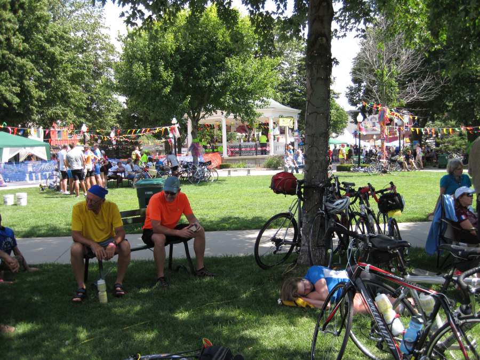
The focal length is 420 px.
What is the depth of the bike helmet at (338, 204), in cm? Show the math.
Opposite edges: (325, 207), (349, 200)
Real span ~ 30.4 cm
Span in pixels = sqrt((349 - 325)**2 + (207 - 200)**2) = 25 px
Distance = focal length * real span / span in pixels = 420 * 30.4 / 25 = 510.7 cm
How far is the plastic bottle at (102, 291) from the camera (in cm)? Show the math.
Opposite edges: (100, 278), (103, 303)
Real span ~ 28.0 cm
Span in pixels = sqrt((103 - 100)**2 + (303 - 278)**2) = 25 px
Distance = focal length * real span / span in pixels = 420 * 28.0 / 25 = 470.4 cm
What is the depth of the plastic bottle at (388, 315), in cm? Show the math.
Opposite edges: (378, 293), (400, 335)
Real span ~ 31.1 cm
Span in pixels = sqrt((400 - 378)**2 + (335 - 293)**2) = 47 px
Distance = focal length * real span / span in pixels = 420 * 31.1 / 47 = 277.9 cm
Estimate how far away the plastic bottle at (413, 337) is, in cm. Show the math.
Opposite edges: (419, 316), (402, 353)
Real span ~ 24.6 cm
Span in pixels = sqrt((419 - 402)**2 + (353 - 316)**2) = 41 px
Distance = focal length * real span / span in pixels = 420 * 24.6 / 41 = 252.0 cm
